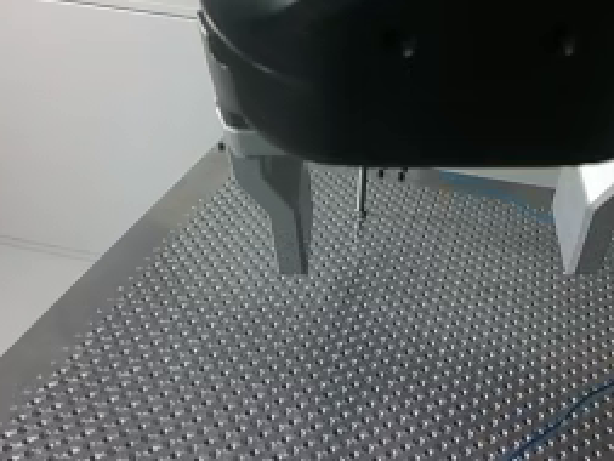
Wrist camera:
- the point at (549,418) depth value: 647 millimetres.
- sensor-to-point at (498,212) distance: 959 millimetres.
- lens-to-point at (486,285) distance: 820 millimetres.
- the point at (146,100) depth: 1695 millimetres.
